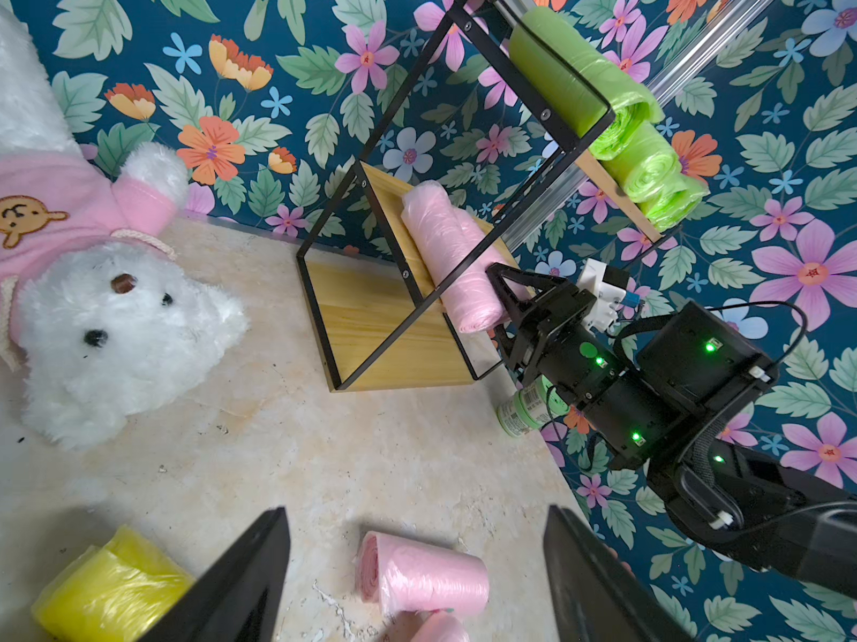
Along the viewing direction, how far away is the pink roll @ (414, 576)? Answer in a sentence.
The pink roll @ (414, 576) sits 325 mm from the camera.
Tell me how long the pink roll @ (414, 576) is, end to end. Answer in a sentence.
Taking its longest dimension, the pink roll @ (414, 576) measures about 136 mm.
